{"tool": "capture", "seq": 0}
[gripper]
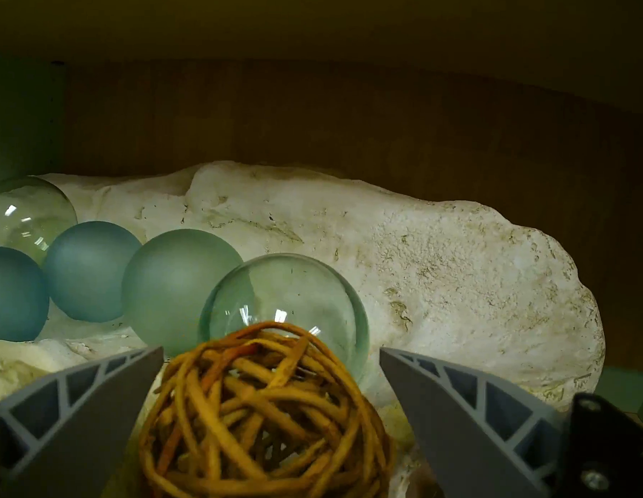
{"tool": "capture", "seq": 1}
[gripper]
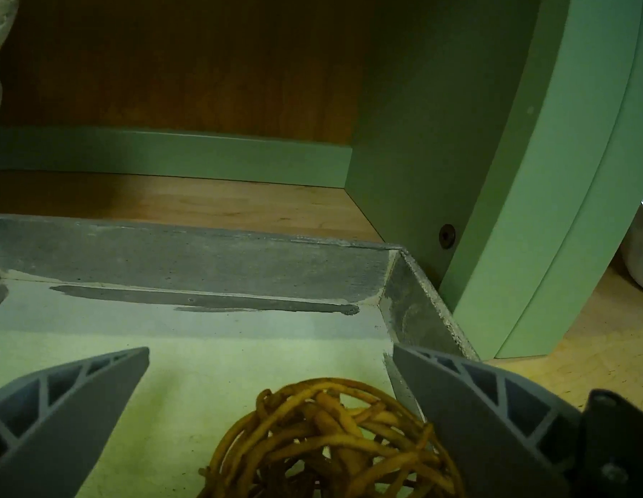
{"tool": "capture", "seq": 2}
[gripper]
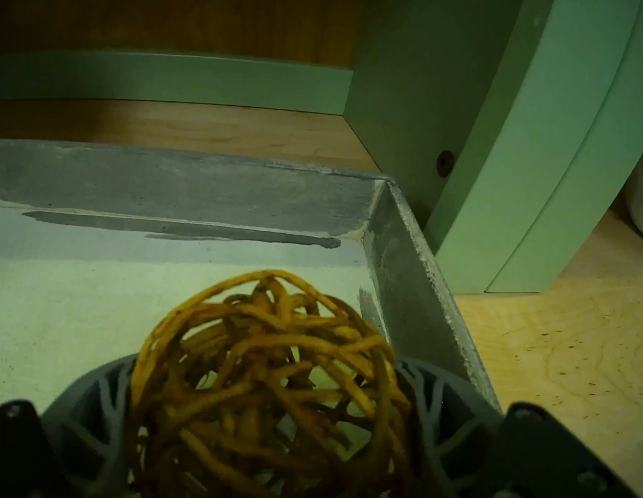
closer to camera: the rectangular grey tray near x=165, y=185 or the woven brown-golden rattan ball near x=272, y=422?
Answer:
woven brown-golden rattan ball
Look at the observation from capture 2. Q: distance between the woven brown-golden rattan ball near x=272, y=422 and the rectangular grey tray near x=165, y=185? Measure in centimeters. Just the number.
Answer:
16.6
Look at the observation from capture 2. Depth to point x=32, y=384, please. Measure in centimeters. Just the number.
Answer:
11.5
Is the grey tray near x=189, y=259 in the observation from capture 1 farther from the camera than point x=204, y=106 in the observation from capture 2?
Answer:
no
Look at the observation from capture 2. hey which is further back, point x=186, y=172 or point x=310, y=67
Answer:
point x=310, y=67
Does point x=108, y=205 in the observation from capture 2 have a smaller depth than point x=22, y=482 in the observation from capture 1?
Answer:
no
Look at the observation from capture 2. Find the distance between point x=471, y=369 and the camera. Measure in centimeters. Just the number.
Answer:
11.3
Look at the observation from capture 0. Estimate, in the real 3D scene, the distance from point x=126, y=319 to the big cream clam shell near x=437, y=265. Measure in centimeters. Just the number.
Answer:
25.2
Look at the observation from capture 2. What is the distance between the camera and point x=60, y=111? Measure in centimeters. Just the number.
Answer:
30.7
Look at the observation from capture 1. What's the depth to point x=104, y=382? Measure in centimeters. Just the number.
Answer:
7.5
